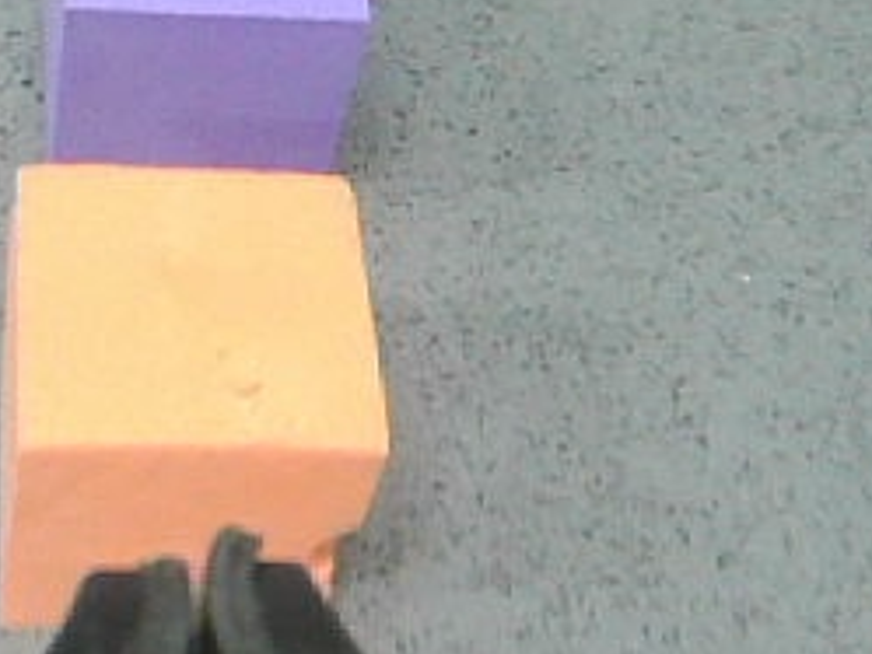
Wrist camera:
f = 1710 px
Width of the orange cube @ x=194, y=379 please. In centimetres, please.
I'd put it at 6.1 centimetres.
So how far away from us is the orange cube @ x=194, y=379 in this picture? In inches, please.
Close to 10.9 inches.
